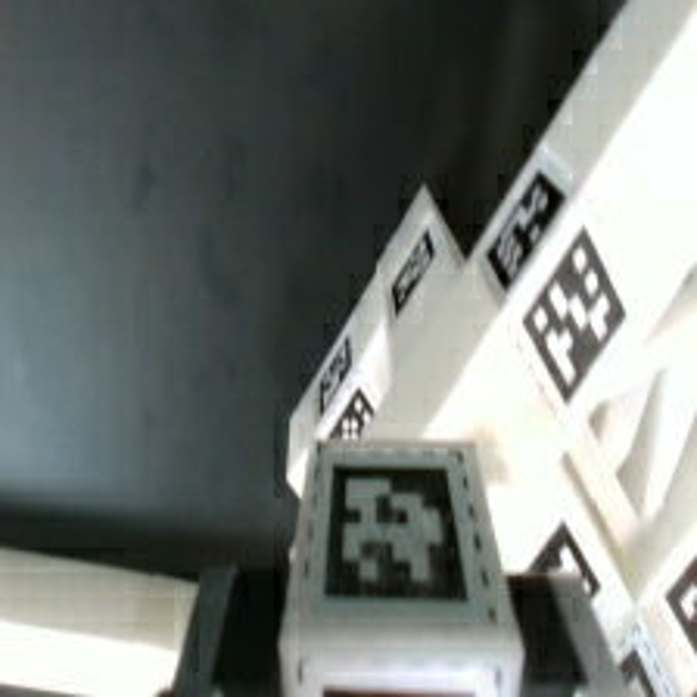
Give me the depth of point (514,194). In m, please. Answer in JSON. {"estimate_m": 0.145}
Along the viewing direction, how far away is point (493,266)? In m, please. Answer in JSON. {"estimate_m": 0.138}
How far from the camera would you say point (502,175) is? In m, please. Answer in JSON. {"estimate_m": 0.220}
